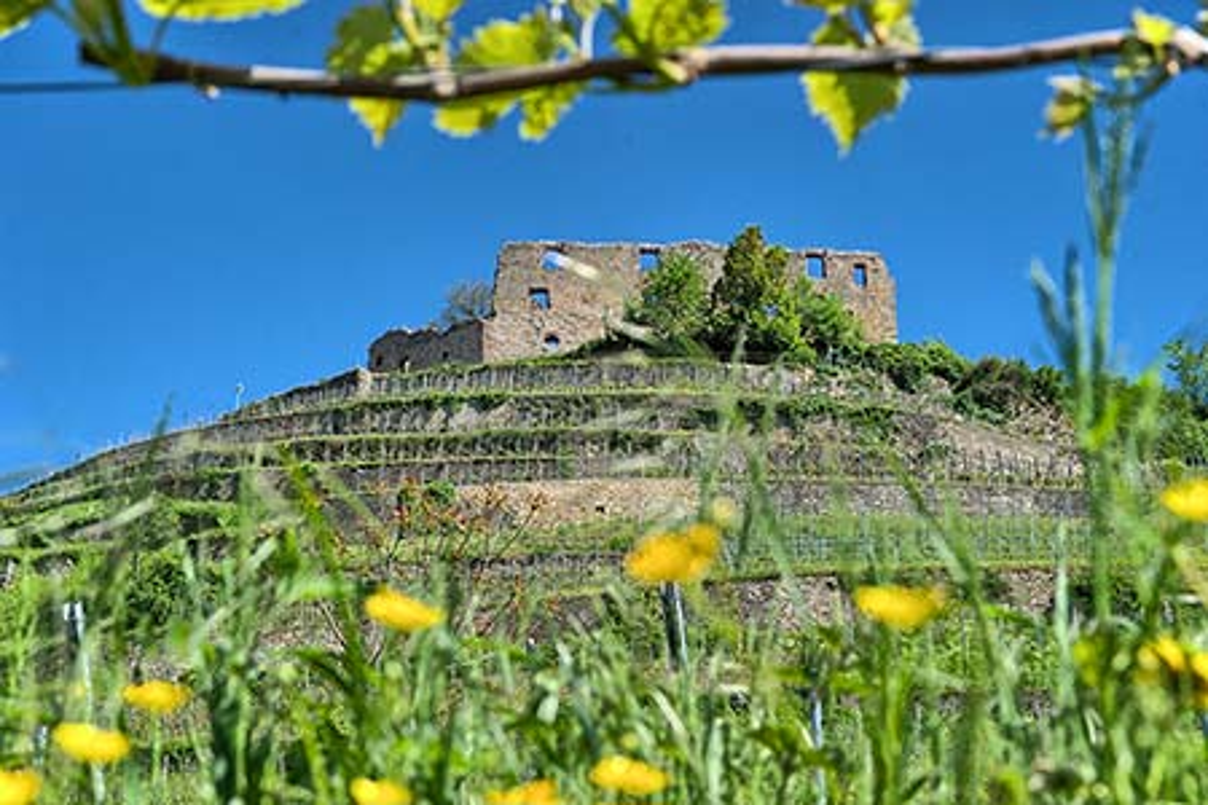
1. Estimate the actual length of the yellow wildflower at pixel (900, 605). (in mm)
40
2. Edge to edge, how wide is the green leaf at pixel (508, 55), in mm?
64
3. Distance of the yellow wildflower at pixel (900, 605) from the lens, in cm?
109.3
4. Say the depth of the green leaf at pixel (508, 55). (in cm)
108.0
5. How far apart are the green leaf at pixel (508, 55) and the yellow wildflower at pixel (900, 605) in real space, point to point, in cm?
31.1
